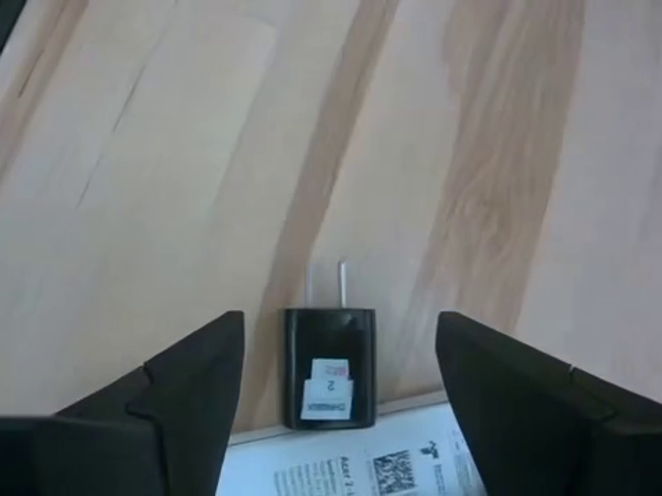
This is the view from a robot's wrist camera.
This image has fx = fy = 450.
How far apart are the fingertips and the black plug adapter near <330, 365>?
37 millimetres.
